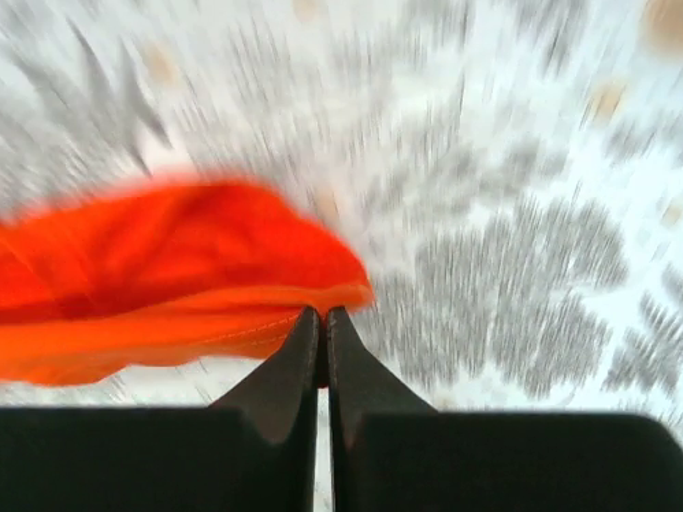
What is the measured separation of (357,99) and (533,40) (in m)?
0.091

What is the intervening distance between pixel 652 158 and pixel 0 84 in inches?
13.63

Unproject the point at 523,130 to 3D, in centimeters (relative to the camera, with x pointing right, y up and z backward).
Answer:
(9.3, 6.4, -27.6)

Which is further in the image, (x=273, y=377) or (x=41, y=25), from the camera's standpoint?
(x=41, y=25)

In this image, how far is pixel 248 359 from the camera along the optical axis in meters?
0.301

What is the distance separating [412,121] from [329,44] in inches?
2.27

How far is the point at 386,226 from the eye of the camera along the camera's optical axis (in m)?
0.290

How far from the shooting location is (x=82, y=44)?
27.6cm

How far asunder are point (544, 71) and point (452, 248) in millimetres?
100

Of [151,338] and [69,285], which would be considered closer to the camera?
[151,338]

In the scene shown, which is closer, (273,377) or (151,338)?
(273,377)

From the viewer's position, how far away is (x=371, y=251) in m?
0.293

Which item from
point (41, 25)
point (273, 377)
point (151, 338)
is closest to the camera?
point (273, 377)

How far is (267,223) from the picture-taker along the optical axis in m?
0.283

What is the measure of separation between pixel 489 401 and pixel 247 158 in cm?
19.2

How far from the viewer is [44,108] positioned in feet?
0.931

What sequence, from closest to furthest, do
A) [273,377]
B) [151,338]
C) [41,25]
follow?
1. [273,377]
2. [151,338]
3. [41,25]

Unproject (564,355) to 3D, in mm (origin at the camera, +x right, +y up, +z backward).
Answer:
(124, -55, -301)

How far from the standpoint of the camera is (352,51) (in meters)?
0.271

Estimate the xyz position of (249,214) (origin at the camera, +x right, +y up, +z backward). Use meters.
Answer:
(-0.049, 0.022, -0.284)

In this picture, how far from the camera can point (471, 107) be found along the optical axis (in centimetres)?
27.5

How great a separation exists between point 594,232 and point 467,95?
0.099 meters

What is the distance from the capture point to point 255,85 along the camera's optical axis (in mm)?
277
